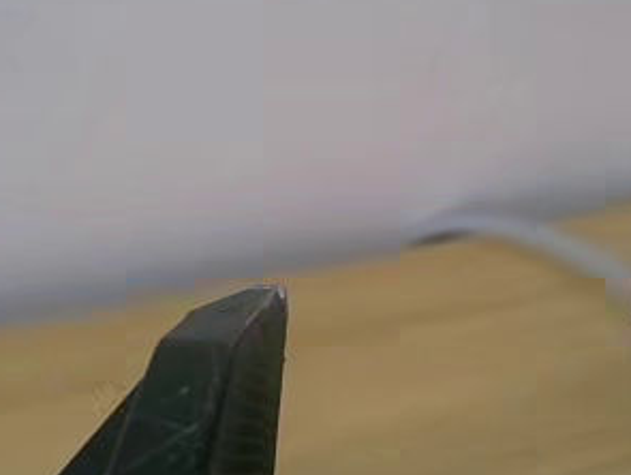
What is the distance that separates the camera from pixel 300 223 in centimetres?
36.4

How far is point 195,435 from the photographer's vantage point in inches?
2.63

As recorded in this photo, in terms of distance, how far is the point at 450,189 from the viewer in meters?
0.368

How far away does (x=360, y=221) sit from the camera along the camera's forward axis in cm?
37.0
